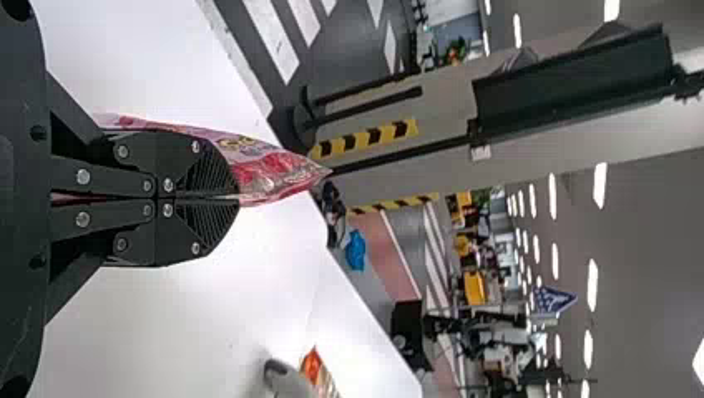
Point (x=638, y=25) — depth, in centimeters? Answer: 231.5 cm
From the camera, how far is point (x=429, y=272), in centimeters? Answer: 630.1 cm
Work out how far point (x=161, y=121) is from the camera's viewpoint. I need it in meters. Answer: 0.449 m
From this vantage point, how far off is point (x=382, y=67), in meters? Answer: 6.207 m
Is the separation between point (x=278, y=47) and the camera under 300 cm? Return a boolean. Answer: true
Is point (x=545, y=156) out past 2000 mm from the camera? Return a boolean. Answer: true
